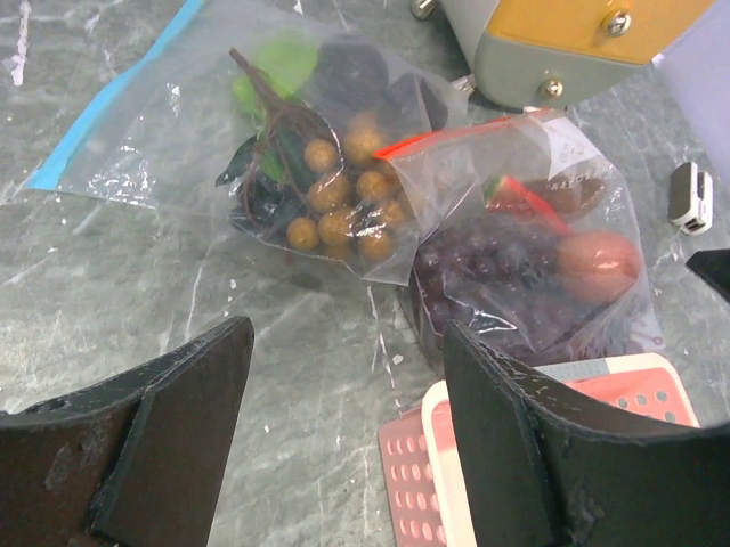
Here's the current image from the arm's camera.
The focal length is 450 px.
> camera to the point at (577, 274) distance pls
12.7 inches, roughly.
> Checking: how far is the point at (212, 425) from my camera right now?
That's 4.4 inches.
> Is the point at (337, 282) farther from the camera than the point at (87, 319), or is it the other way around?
The farther one is the point at (337, 282).
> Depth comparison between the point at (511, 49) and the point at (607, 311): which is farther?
The point at (511, 49) lies farther out.
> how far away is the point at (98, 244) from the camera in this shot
That's 11.0 inches.
